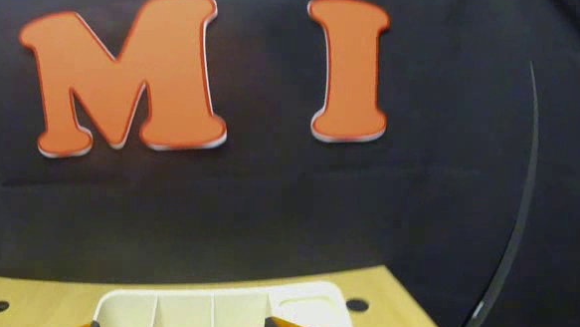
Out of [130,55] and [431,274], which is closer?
[130,55]

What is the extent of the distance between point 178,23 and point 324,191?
16.46 inches

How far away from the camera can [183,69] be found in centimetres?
47.6

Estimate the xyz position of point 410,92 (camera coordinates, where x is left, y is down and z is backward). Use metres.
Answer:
(-0.237, -0.150, -0.564)

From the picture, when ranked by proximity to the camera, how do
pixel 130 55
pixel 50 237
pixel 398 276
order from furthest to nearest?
pixel 398 276, pixel 50 237, pixel 130 55

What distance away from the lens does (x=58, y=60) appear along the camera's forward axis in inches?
16.73

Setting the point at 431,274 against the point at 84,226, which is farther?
the point at 431,274

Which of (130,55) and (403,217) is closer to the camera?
(130,55)

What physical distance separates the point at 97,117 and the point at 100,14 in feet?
0.699

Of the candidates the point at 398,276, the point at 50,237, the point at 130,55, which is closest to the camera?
the point at 130,55

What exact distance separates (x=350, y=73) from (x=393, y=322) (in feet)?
1.758

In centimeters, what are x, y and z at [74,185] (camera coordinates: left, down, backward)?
(41.1, 4.3, -51.1)

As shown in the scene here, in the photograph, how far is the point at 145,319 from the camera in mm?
381

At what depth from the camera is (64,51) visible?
42.3 cm

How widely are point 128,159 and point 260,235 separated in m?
0.304

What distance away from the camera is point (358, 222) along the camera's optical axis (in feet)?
2.103

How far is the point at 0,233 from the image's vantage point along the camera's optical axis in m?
0.508

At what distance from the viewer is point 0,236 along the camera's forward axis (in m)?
0.511

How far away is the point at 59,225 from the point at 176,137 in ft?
1.165

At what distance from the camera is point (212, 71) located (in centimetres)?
48.8

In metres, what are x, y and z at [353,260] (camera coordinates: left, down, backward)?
(-0.156, 0.235, -0.685)

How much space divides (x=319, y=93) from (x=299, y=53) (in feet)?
0.266

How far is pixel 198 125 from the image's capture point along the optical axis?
1.682 ft
